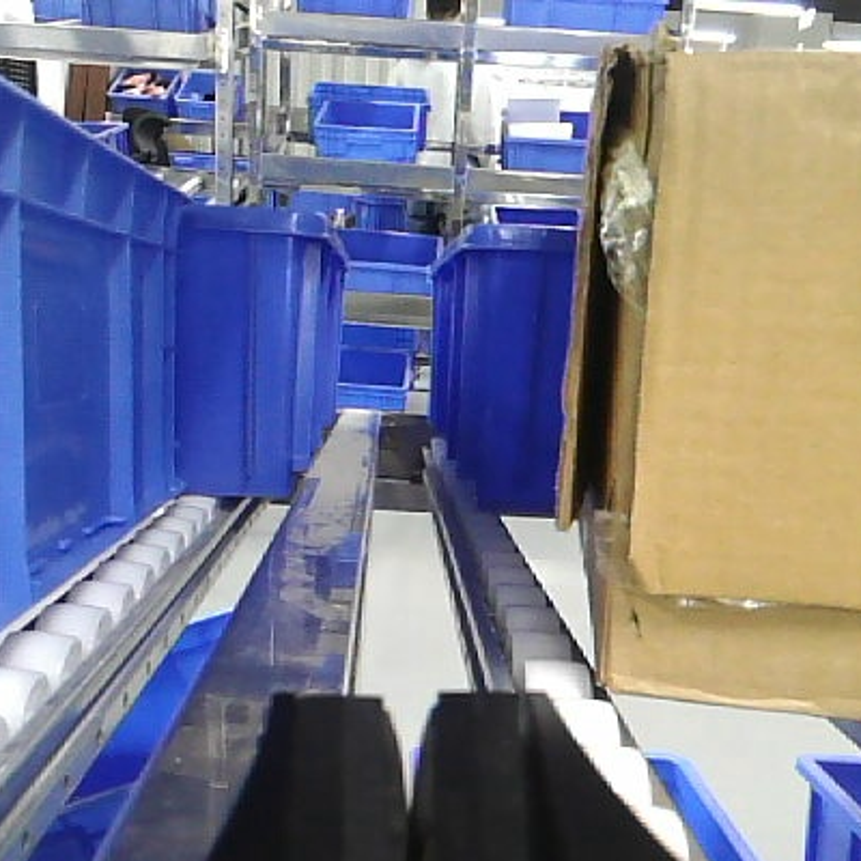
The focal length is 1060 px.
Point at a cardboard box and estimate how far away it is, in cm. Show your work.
Location: (831, 425)
Opposite edges: (826, 714), (841, 57)
Span in pixels = √((841 − 826)² + (714 − 57)²) = 657 px
Real span ≈ 19.1 cm
Distance = focal length × real span / span in pixels = 1060 × 19.1 / 657 = 30.8 cm
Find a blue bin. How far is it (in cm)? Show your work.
Location: (263, 270)
Opposite edges: (251, 493), (263, 209)
Span in pixels = √((263 − 251)² + (493 − 209)²) = 284 px
Real span ≈ 16.4 cm
Distance = focal length × real span / span in pixels = 1060 × 16.4 / 284 = 61.2 cm
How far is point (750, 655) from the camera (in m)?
0.330
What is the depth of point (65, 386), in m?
0.408
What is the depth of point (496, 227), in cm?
64.9
